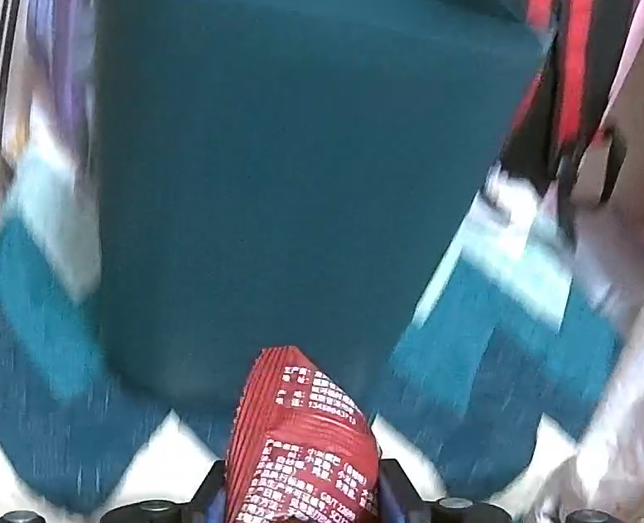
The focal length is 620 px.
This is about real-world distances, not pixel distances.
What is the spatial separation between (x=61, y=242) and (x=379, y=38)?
0.375 m

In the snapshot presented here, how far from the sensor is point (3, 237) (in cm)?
50.0

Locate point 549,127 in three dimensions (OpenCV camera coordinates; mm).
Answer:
(268, -163, 690)

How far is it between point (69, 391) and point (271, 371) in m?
0.305

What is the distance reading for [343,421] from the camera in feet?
0.447

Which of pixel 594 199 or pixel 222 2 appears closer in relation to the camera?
pixel 222 2

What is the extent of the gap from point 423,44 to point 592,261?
0.697m

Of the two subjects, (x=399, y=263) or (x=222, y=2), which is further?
(x=399, y=263)

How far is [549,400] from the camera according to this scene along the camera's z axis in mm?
500

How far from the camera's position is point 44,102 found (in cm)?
60.0

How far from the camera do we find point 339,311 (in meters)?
0.355

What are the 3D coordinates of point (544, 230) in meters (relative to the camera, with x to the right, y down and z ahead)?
(0.260, -0.040, 0.697)

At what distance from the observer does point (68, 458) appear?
1.185 ft

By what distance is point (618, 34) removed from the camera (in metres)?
0.661

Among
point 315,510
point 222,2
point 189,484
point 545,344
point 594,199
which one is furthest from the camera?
point 594,199

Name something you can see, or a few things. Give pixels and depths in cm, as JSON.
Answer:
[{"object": "red wrapper", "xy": [300, 468], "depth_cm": 12.3}]

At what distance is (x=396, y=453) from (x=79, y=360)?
0.784ft

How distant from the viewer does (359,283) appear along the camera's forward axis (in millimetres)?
340
